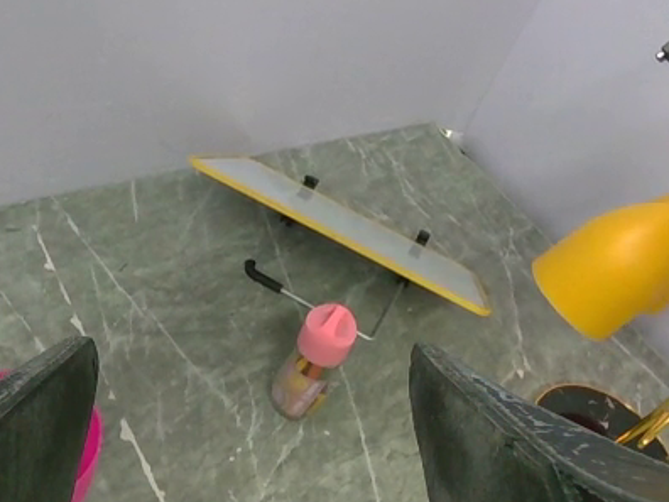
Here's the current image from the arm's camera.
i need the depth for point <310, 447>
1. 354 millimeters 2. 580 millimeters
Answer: 2. 580 millimeters
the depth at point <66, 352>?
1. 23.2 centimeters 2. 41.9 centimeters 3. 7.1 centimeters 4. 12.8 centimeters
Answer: 4. 12.8 centimeters
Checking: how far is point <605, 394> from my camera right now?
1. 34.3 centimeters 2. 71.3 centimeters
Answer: 2. 71.3 centimeters
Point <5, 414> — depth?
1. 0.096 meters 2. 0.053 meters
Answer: 1. 0.096 meters
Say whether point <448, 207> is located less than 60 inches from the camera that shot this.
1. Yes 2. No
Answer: 1. Yes
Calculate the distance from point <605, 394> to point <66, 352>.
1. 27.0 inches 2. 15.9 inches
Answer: 1. 27.0 inches
